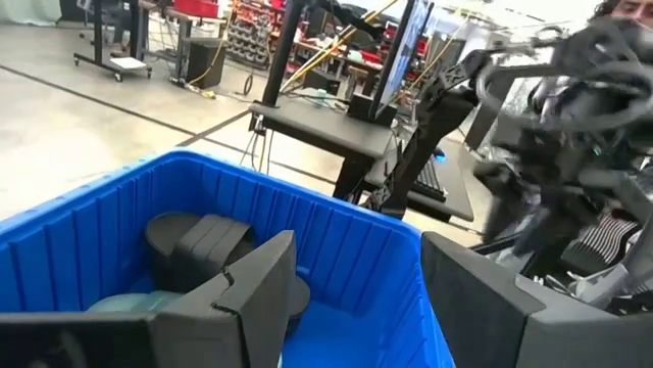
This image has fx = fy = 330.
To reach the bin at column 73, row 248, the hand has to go left.
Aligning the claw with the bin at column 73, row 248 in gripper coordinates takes 29.5 cm left and 13.3 cm down.
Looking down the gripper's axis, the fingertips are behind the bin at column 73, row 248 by 22.0 cm.
